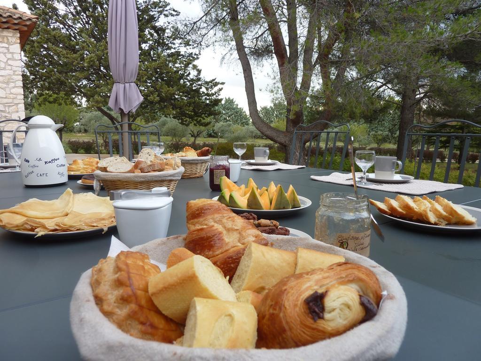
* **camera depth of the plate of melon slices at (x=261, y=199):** 907mm.
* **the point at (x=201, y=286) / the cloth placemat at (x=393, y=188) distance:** 951mm.
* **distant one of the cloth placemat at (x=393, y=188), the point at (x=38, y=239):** The cloth placemat at (x=393, y=188).
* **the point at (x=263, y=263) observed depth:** 482mm.
